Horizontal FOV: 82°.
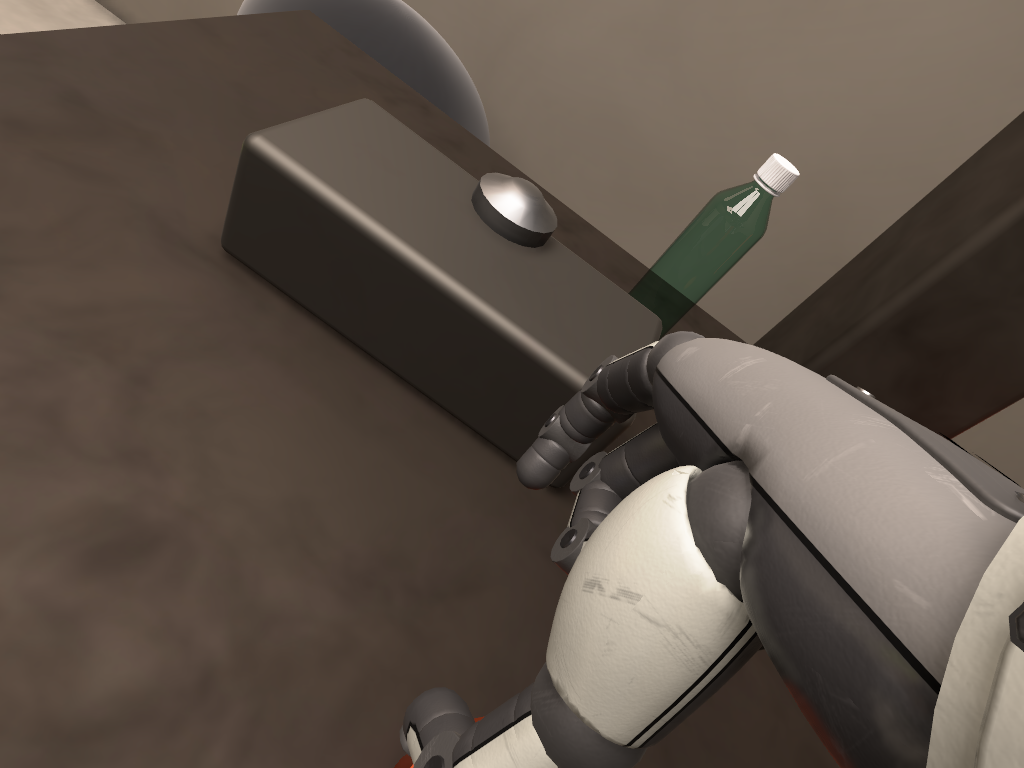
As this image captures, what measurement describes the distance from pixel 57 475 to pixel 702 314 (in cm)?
56.3

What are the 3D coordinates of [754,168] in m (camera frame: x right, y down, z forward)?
(0.466, -0.414, 1.138)

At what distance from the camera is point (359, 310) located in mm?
331

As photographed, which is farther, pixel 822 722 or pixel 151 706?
pixel 151 706

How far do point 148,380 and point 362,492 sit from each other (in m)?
0.11

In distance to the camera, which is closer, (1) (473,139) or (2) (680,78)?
(1) (473,139)

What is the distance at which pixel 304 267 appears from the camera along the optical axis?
328 mm

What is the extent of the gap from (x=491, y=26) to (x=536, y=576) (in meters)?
1.17

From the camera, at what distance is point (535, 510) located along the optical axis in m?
0.34

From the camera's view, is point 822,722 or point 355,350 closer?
point 822,722

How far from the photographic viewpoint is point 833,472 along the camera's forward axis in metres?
0.06

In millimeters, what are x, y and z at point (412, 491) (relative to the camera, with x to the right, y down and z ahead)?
(-52, 56, 310)

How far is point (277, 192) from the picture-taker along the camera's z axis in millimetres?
306

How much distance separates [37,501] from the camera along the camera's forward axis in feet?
0.73

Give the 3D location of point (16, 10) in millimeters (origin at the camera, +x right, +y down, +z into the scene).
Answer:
(-1058, -797, 1265)

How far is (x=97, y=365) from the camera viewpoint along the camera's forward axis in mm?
267

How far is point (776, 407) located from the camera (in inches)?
3.08

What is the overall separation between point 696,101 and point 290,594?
1.15 m

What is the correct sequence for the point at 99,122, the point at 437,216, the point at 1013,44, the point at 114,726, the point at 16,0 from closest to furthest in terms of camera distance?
1. the point at 114,726
2. the point at 437,216
3. the point at 99,122
4. the point at 1013,44
5. the point at 16,0

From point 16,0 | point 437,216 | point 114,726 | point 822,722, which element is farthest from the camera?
point 16,0

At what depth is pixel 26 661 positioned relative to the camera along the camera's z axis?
0.637 feet

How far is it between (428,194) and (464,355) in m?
0.10
